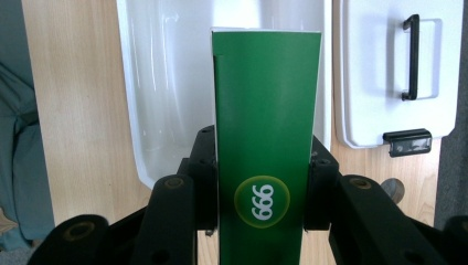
[request] I'm about to grab the black clip seen at (410, 141). How wide is it?
[reply] ~3.6 centimetres
[request] What depth does the camera see the black handle at?
[reply] ~30.2 centimetres
[request] Depth to the black clip seen at (410, 141), please.
[reply] ~33.7 centimetres
